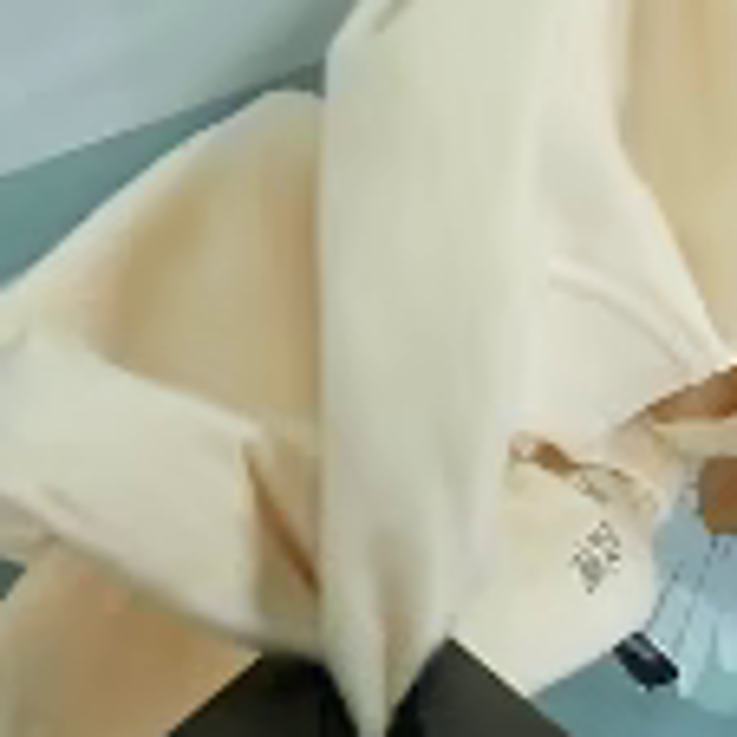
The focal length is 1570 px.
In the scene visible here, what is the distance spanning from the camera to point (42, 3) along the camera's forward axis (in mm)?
214

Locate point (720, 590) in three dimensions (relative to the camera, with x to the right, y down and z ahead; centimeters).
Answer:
(8.8, 5.5, 38.8)

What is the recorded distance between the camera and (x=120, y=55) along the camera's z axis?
0.739ft

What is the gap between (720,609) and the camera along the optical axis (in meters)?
0.39

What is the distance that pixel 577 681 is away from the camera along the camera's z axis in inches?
13.89

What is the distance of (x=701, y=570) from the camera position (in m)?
0.38

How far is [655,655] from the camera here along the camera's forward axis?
373 millimetres

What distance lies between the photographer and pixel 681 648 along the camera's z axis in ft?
1.25

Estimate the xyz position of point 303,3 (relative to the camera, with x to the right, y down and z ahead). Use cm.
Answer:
(-1.0, -5.7, 24.6)

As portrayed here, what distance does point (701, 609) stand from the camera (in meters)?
0.38

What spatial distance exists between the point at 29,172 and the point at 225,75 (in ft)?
0.12

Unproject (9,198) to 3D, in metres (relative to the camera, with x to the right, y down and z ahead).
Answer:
(-0.049, -0.023, 0.218)

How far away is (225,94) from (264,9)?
0.01 metres

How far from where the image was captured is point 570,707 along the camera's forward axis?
35.1cm
